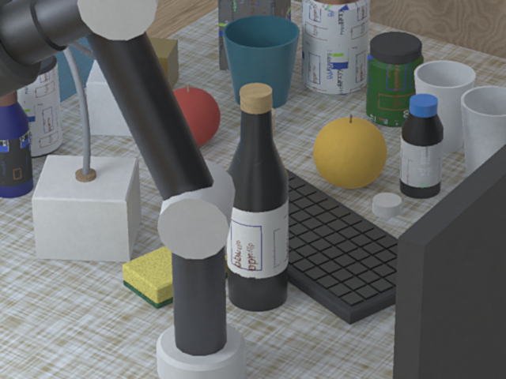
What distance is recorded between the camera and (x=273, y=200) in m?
1.70

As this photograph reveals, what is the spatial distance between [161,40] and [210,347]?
0.63m

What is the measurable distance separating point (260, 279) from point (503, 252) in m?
0.48

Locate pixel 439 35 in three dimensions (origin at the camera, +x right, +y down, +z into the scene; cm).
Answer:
(25.1, -20.7, 240.0)

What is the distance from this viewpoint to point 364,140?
1.92m

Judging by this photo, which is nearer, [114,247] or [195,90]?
[114,247]

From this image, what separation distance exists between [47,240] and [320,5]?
18.75 inches

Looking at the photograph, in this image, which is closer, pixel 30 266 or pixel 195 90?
pixel 30 266

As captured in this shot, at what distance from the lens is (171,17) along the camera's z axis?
14.628 ft

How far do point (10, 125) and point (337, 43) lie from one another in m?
0.42

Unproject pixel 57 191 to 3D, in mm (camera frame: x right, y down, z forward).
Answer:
(-199, 2, 1819)

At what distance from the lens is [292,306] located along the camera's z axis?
1.77 m

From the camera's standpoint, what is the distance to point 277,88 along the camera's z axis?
2112 millimetres

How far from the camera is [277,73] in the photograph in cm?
209.7

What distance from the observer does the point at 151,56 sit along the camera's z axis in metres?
1.50

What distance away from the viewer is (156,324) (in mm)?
1746

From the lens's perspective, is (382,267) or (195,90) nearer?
(382,267)
